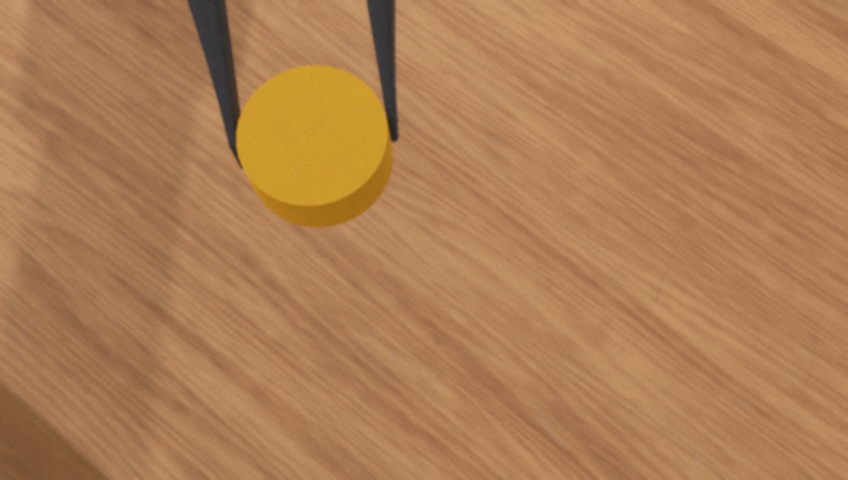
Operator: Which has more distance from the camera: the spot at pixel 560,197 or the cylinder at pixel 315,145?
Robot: spot at pixel 560,197
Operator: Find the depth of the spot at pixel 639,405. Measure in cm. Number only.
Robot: 56.8
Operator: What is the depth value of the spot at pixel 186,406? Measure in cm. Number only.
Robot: 57.0
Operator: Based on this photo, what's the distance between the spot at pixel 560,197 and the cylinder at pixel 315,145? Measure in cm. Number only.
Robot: 26.5
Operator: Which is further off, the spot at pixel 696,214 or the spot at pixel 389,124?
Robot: spot at pixel 696,214
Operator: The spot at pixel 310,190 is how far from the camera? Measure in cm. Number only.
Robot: 36.2
